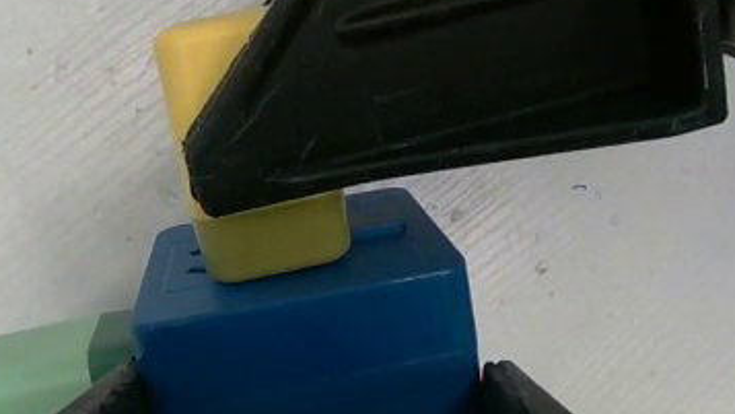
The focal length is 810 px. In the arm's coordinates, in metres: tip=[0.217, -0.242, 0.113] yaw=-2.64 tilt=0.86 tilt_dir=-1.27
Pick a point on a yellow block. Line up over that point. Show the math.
Yellow block: pixel (301, 233)
Going straight down, the gripper lands at: (323, 372)
Error right in the picture ≈ -0.005 m
Error up in the picture ≈ 0.026 m
Picture right, in the arm's axes = (cos(yaw), sin(yaw)) = (cos(-2.64), sin(-2.64)) = (-0.877, -0.481)
Picture up, in the arm's axes = (-sin(yaw), cos(yaw)) = (0.481, -0.877)
Move = error right · picture right + error up · picture up = -0.005 · (-0.877, -0.481) + 0.026 · (0.481, -0.877) = (0.017, -0.020) m
Target = tip + move = (0.217, -0.242) + (0.017, -0.020) = (0.234, -0.262) m
Distance to move = √(0.017² + (-0.020)²) = 0.026 m
Lined up before the move (within 0.02 m)? 0.026 ≥ 0.02, so no
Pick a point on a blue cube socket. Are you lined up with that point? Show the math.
Blue cube socket: pixel (316, 392)
Going straight down, the gripper lands at: (323, 372)
Error right in the picture ≈ -0.003 m
Error up in the picture ≈ -0.002 m
Picture right, in the arm's axes = (cos(yaw), sin(yaw)) = (cos(-2.64), sin(-2.64)) = (-0.877, -0.481)
Picture up, in the arm's axes = (-sin(yaw), cos(yaw)) = (0.481, -0.877)
Move = error right · picture right + error up · picture up = -0.003 · (-0.877, -0.481) + (-0.002) · (0.481, -0.877) = (0.002, 0.003) m
Target = tip + move = (0.217, -0.242) + (0.002, 0.003) = (0.219, -0.239) m
Distance to move = √(0.002² + 0.003²) = 0.004 m
Lined up (within 0.02 m)? 0.004 < 0.02, so yes
